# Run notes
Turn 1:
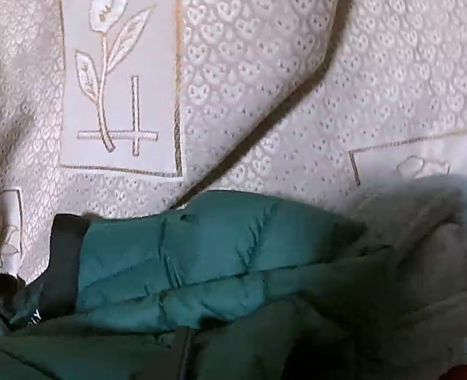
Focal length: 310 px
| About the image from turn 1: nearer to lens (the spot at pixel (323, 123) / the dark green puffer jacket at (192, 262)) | the dark green puffer jacket at (192, 262) |
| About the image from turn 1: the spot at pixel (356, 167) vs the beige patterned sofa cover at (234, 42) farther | the spot at pixel (356, 167) |
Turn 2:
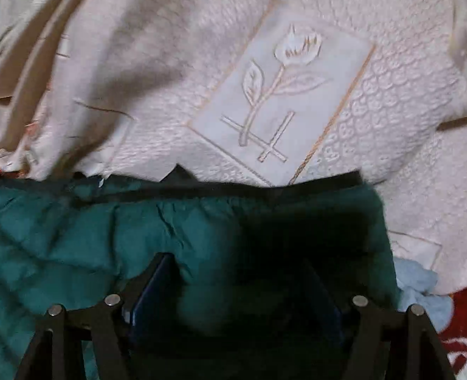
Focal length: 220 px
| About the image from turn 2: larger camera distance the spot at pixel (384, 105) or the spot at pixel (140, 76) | the spot at pixel (140, 76) |
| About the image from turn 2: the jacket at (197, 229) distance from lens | 0.117m |
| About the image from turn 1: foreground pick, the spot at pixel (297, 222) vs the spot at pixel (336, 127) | the spot at pixel (297, 222) |
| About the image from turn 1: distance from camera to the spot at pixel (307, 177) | 0.194m |
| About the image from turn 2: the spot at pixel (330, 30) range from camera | 0.145m |
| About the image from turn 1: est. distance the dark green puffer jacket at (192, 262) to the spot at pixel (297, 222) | 0.053m |
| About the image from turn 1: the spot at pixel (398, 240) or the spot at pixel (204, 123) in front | the spot at pixel (398, 240) |
